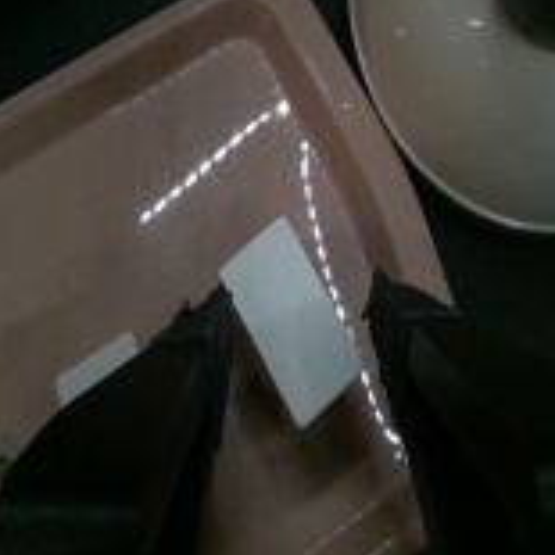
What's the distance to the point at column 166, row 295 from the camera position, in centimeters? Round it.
approximately 17 cm
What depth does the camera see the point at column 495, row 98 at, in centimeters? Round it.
approximately 15 cm
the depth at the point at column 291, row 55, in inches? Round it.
approximately 7 in
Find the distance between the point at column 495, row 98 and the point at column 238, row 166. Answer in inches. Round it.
approximately 3 in
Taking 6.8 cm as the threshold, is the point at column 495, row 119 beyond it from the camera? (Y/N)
Y
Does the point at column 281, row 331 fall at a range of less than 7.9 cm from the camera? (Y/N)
N
